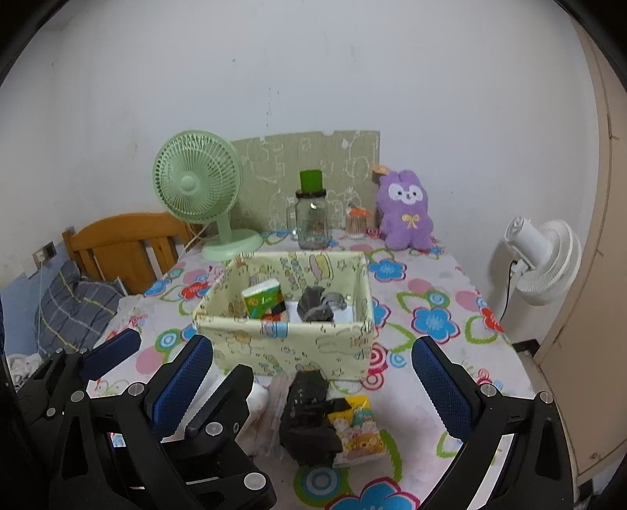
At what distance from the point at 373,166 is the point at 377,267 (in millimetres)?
294

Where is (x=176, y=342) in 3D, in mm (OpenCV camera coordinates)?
(-216, 118, 331)

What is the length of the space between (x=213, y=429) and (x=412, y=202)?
0.577 meters

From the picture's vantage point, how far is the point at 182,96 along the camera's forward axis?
1.670ft

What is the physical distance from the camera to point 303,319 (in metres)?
0.345

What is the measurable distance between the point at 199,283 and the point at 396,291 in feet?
1.318

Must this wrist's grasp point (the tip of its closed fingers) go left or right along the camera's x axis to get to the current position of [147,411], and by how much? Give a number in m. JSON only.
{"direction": "left", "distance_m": 0.055}

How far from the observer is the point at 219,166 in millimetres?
424

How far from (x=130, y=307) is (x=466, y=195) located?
1073 millimetres

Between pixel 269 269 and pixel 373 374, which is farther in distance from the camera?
pixel 269 269

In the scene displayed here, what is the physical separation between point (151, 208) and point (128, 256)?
257 millimetres

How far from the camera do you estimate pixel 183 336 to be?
34.3 centimetres

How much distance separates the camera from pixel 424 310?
0.359 metres

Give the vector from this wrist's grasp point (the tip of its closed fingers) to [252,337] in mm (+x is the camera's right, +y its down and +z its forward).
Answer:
(-62, 35, 109)

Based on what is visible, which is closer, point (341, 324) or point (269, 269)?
point (341, 324)

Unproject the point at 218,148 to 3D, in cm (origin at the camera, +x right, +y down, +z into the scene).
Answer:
(-18.5, -24.0, 41.2)

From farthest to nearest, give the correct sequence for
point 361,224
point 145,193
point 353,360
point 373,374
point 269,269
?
point 145,193
point 361,224
point 269,269
point 373,374
point 353,360

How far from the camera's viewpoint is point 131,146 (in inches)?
23.06

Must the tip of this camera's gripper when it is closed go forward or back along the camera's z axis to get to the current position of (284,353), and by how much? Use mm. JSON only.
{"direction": "forward", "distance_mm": 113}

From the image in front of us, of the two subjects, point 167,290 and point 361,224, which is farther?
point 361,224

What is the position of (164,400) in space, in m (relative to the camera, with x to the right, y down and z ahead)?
(-0.050, 0.044, 0.062)

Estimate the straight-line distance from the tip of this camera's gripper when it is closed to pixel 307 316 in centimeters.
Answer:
18.6

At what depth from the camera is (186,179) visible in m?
0.418

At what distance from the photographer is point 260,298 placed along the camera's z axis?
1.017 ft

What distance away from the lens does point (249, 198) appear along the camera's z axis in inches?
26.48

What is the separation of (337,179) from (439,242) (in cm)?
32.4

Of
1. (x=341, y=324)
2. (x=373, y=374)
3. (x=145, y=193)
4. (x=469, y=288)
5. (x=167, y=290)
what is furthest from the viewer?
(x=145, y=193)
